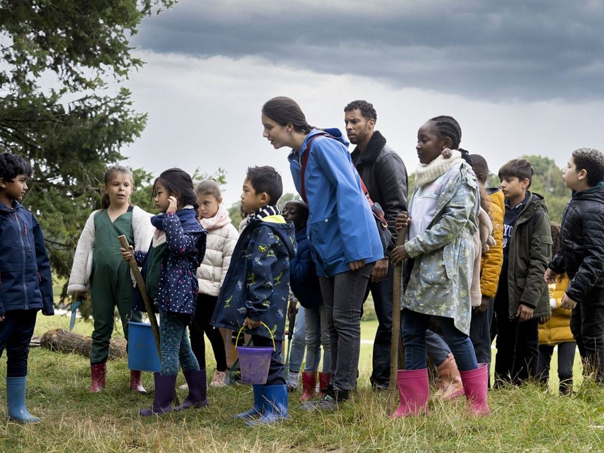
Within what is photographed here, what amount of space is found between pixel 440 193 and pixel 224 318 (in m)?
1.65

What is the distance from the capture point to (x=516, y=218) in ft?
20.1

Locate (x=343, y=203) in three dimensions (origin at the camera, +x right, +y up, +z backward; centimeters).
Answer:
(27, 15, -481)

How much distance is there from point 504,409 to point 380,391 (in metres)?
1.00

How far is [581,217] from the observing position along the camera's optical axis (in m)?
5.53

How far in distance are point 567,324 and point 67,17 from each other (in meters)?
8.98

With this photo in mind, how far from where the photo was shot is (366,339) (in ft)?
118

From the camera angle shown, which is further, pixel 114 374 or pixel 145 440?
pixel 114 374

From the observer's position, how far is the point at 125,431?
4730 mm

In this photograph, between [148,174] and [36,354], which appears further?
[148,174]

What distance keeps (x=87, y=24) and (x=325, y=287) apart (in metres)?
8.37

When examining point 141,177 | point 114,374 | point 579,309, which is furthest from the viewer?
point 141,177

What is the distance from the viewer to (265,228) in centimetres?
488

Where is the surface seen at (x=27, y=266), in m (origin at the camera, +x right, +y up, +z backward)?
(-1.95, -0.28, -5.27)

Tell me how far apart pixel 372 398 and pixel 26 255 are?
2635mm

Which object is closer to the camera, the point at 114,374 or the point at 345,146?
the point at 345,146

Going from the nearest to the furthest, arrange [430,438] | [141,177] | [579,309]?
1. [430,438]
2. [579,309]
3. [141,177]

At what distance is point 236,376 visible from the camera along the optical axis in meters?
6.70

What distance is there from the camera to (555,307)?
6432mm

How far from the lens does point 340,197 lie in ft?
15.8

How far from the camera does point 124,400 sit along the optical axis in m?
6.10

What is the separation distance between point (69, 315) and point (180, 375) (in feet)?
32.4

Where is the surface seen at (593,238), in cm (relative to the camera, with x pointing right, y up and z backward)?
(218, -9, -544)
